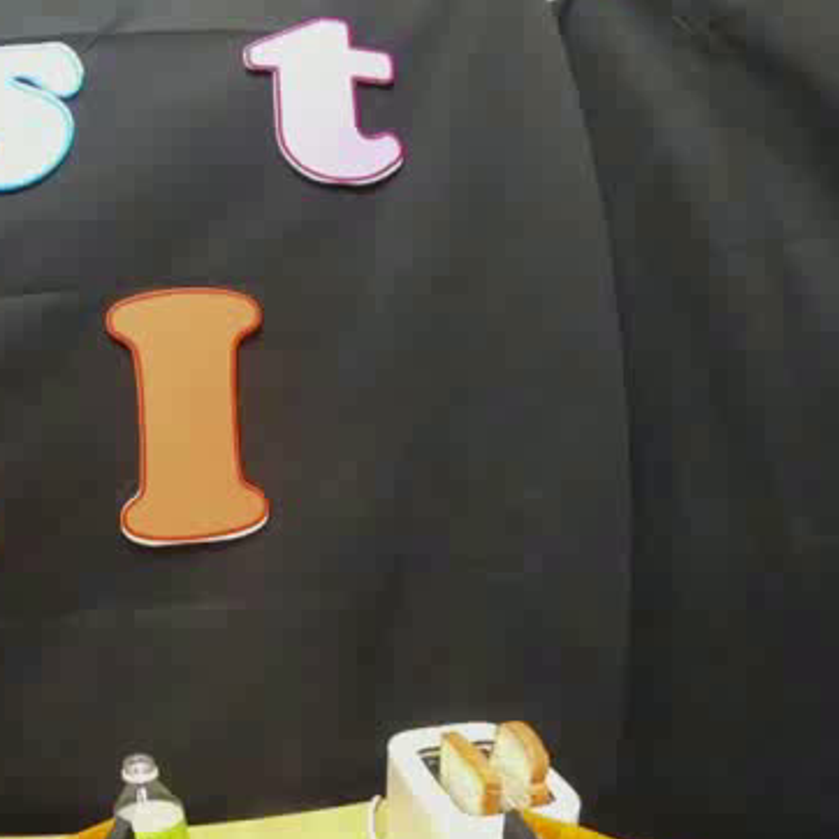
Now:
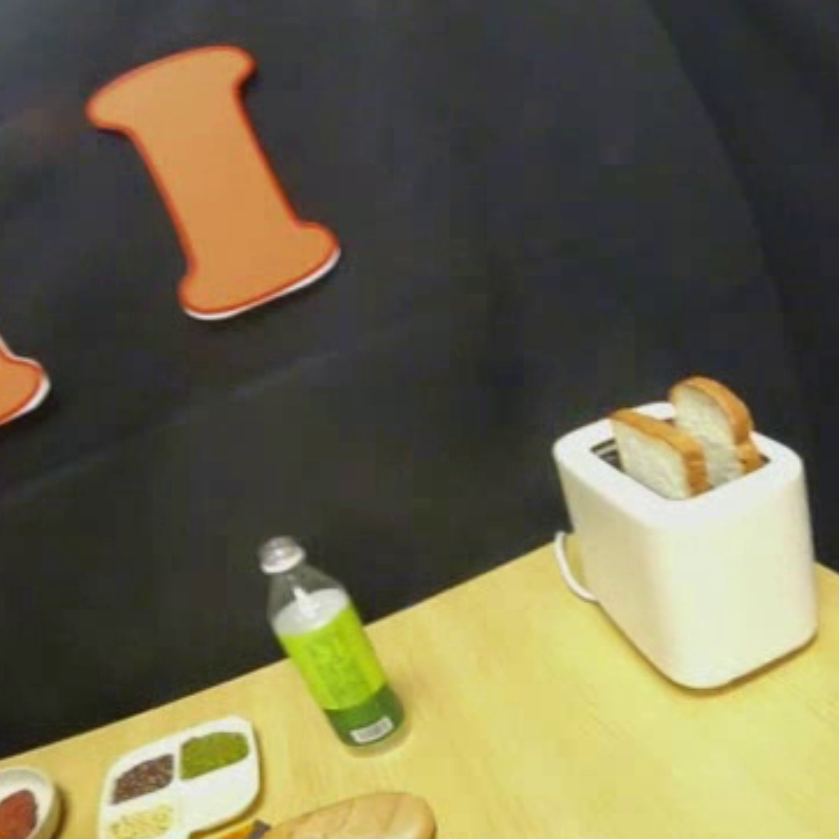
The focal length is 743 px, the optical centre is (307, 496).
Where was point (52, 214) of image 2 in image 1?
[41, 397]
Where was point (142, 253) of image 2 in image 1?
[103, 462]
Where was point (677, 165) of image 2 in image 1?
[591, 496]
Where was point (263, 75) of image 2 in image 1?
[264, 333]
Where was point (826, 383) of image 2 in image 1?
[648, 727]
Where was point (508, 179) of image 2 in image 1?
[437, 481]
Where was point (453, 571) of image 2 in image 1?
[278, 803]
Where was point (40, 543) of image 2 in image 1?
out of view
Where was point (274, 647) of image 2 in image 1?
[106, 824]
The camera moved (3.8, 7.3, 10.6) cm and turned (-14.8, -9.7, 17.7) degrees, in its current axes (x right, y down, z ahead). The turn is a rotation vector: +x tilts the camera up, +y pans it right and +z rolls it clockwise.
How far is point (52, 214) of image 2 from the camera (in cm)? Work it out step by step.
Same point in image 1: (41, 397)
Lens distortion: too large to triangulate
Depth ≈ 66.0 cm
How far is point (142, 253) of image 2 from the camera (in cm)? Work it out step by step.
Same point in image 1: (103, 462)
Lens distortion: too large to triangulate
Depth ≈ 68.5 cm
